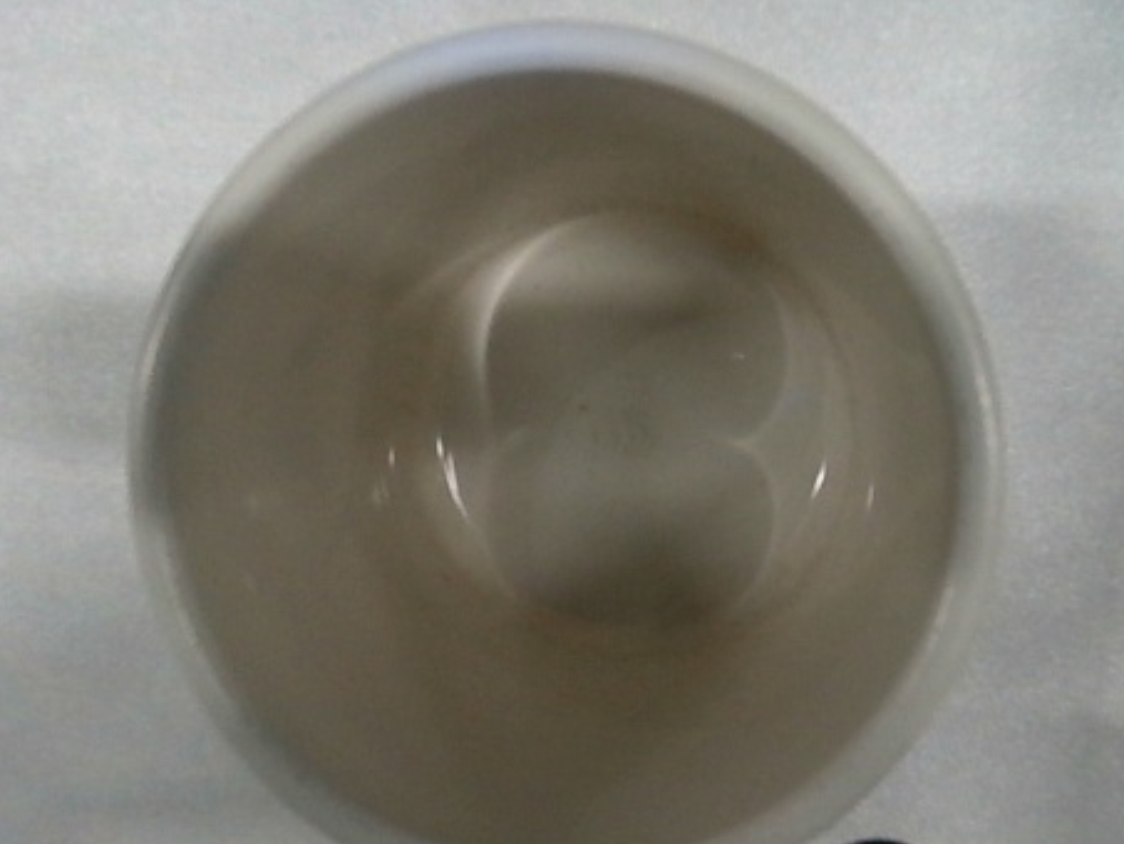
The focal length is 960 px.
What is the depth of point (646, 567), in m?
0.17
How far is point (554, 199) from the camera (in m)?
0.15
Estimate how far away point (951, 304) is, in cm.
13.6
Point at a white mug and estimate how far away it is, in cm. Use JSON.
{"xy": [569, 475], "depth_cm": 17.2}
